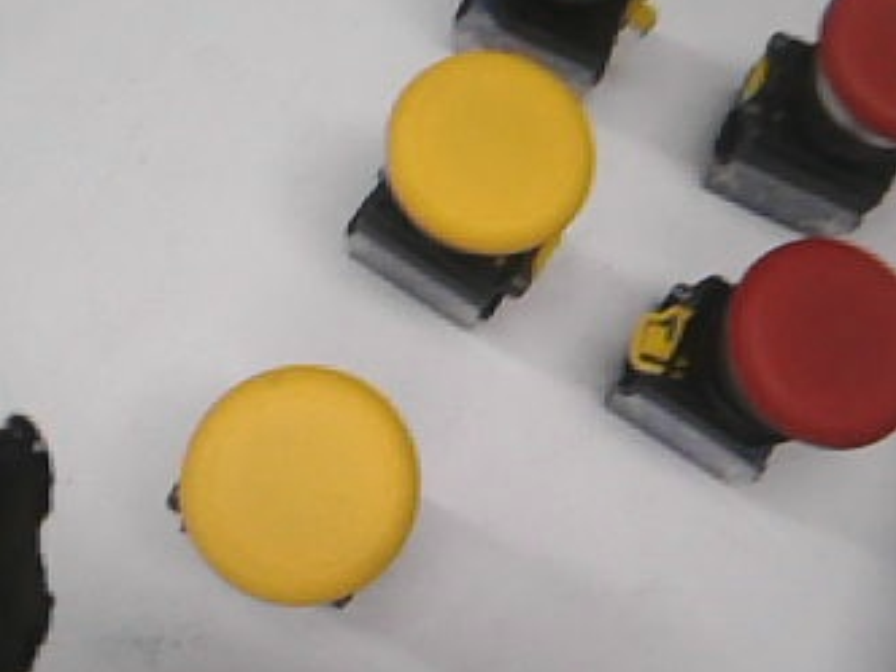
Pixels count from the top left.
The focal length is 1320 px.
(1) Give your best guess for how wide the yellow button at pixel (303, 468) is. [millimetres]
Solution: around 37 millimetres
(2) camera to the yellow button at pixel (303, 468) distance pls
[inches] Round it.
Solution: around 8 inches
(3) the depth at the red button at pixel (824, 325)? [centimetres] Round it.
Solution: around 24 centimetres
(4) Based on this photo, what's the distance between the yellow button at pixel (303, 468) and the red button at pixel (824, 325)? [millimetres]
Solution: around 94 millimetres
